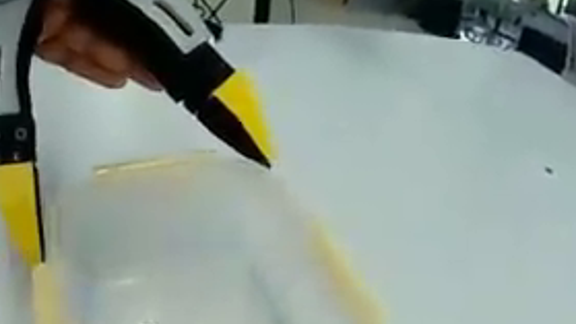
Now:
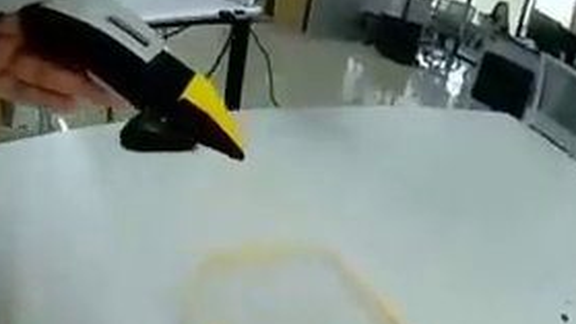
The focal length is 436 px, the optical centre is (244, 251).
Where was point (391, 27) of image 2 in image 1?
[432, 3]
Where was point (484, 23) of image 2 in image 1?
[524, 0]
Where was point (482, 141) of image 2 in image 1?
[487, 63]
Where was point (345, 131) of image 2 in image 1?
[353, 41]
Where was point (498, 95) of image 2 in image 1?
hidden
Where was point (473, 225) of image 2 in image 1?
[462, 105]
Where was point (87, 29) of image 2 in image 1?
moved
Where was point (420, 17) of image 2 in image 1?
out of view
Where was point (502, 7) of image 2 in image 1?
out of view
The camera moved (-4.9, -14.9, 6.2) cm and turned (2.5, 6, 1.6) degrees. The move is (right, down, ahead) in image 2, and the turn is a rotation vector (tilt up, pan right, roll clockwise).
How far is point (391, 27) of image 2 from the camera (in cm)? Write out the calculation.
In image 1: (432, 3)
Lens distortion: too large to triangulate
Depth ≈ 415.0 cm
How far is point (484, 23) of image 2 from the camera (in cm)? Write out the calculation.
In image 1: (524, 0)
Lens distortion: too large to triangulate
Depth ≈ 394.2 cm
